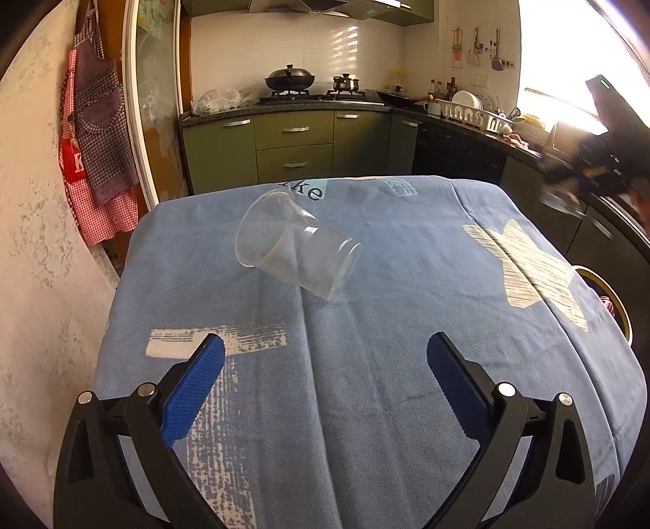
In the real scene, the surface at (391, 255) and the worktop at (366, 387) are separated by 0.147 m, point to point.
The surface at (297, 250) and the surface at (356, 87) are 1.746 m apart.
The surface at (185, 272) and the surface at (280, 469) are 0.201 m apart.
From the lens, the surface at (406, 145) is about 1.330 m away.
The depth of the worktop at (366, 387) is 0.151 m.
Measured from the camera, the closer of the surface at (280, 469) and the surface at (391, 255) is the surface at (280, 469).
